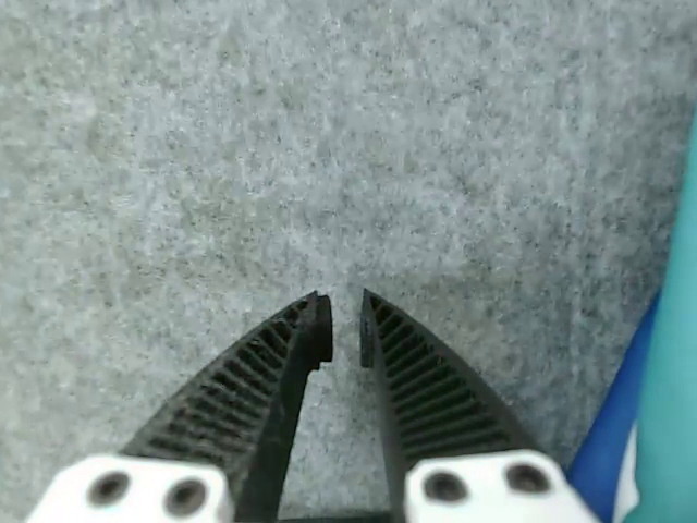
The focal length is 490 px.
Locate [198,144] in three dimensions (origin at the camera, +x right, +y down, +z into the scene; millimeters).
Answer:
(-42, -32, 145)

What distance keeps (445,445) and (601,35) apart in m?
0.123

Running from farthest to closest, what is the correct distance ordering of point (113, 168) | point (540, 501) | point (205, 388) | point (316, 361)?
1. point (113, 168)
2. point (316, 361)
3. point (205, 388)
4. point (540, 501)

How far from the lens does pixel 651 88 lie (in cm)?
13.9

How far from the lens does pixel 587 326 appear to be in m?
0.136

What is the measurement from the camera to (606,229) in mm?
138

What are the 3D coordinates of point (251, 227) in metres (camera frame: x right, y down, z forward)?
(-0.026, -0.008, 0.143)

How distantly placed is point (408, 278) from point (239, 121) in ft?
0.220

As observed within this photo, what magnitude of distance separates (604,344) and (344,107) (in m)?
0.098

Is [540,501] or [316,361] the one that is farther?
[316,361]

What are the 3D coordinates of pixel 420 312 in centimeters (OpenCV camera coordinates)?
(2.2, 1.6, 13.8)

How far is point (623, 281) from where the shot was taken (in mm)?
137

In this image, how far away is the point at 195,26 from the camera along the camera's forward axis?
14.7 cm

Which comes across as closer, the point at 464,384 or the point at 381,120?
the point at 464,384

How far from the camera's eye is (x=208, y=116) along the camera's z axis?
14.5 cm

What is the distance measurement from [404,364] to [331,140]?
69 mm

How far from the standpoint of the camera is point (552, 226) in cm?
13.8

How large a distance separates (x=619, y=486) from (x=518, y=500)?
0.056 m

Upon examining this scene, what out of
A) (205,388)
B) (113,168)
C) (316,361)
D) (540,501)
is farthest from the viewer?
(113,168)

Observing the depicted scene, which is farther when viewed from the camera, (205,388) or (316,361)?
(316,361)

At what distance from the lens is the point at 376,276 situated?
13.9 cm

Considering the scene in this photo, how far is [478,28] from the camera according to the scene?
0.466 ft

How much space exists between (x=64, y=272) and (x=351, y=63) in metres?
0.103
